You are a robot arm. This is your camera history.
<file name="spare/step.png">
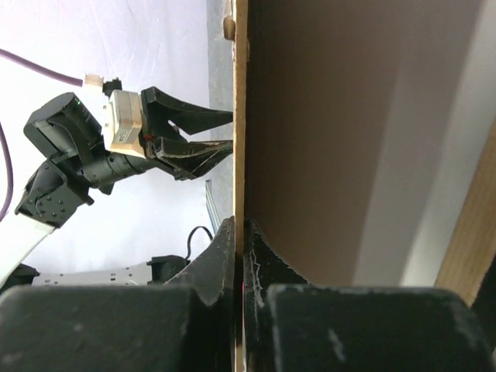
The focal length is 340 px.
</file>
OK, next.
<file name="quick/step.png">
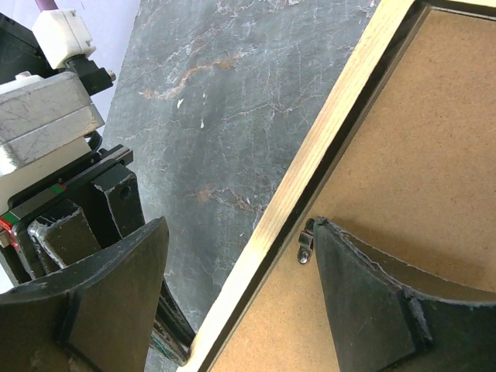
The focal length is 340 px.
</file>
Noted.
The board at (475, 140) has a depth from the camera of 113 millimeters.
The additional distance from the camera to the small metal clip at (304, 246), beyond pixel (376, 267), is 71 millimeters.
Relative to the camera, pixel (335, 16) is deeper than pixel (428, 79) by 50 millimeters.
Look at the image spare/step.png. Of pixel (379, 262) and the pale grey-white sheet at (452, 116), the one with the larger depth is pixel (379, 262).
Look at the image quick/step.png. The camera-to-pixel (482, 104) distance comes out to 113 millimeters.
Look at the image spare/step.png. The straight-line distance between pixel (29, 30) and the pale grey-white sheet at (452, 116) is 767 millimeters.
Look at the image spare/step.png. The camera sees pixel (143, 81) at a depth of 739 millimeters.
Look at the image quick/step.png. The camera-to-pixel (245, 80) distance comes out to 229 millimeters.
